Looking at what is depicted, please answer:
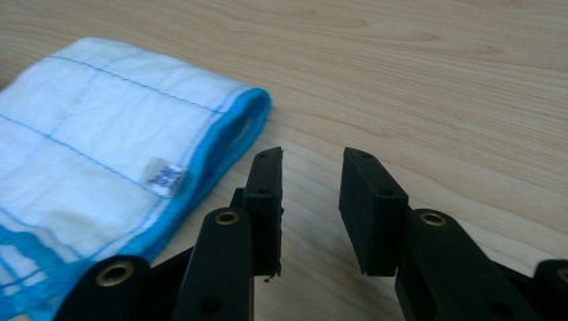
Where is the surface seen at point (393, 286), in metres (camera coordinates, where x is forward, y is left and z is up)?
(0.113, -0.043, -0.050)

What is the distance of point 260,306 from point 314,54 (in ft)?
0.515

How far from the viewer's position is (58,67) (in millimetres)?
172

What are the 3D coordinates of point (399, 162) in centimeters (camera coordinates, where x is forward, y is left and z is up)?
(14.3, -5.7, -0.1)

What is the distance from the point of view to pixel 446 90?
167mm

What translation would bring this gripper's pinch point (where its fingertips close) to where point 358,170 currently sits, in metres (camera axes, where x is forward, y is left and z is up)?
(-0.026, -0.013, 0.003)

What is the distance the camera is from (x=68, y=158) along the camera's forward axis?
0.473 feet

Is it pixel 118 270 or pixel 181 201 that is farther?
pixel 181 201

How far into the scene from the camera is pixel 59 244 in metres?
0.119

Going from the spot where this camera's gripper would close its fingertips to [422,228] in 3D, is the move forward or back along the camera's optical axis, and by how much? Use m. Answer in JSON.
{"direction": "back", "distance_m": 0.045}

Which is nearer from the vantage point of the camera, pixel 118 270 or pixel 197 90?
pixel 118 270

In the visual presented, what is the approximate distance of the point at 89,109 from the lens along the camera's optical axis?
0.156 metres

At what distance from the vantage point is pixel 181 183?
12.7 cm

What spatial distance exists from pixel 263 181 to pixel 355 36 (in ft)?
0.535

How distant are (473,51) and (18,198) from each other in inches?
10.41

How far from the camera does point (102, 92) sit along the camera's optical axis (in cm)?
15.9

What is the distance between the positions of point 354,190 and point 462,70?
138 millimetres

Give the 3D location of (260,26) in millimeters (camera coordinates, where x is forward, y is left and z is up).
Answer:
(222, 18, 103)

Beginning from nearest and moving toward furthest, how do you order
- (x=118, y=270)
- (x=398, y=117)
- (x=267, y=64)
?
1. (x=118, y=270)
2. (x=398, y=117)
3. (x=267, y=64)

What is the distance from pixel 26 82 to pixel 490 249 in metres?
0.256

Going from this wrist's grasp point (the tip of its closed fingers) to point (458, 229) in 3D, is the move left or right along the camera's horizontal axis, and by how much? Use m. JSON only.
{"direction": "right", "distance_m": 0.032}

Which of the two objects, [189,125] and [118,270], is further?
[189,125]

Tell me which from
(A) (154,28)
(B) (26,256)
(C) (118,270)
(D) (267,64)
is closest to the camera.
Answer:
(C) (118,270)

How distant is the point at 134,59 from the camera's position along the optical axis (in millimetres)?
170

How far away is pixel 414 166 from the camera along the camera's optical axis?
141 millimetres

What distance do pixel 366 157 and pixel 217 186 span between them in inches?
3.11

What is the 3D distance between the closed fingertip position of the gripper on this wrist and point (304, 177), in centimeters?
3.1
